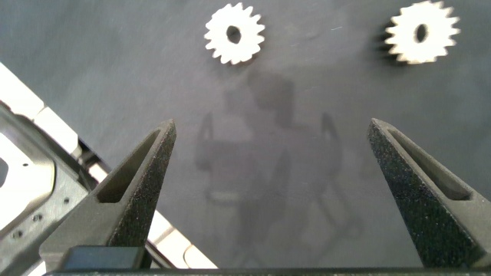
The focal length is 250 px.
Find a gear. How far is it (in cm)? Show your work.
Pixel: (232, 18)
Endpoints: (213, 53), (254, 15)
Span in pixels = √((254 − 213)² + (53 − 15)²) = 56 px
Physical span ≈ 4.2 cm
Depth = focal length × physical span ÷ span in pixels = 250 × 4.2 ÷ 56 = 18.8 cm
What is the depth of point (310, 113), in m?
0.22
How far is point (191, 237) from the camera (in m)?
0.25
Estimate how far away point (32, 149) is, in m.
0.30
